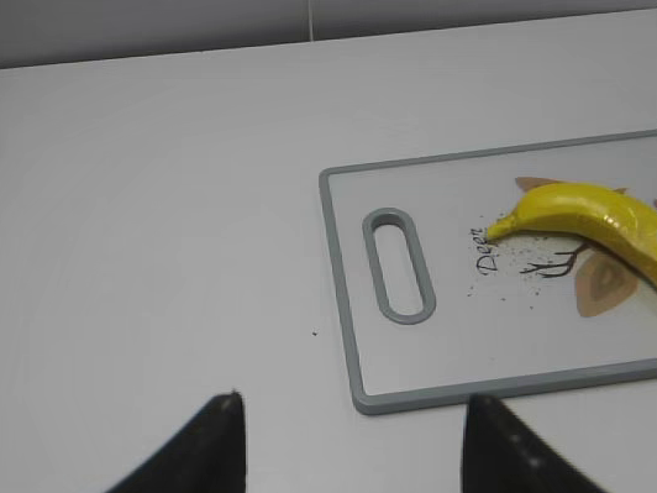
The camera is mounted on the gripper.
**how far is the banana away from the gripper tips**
36.0 centimetres

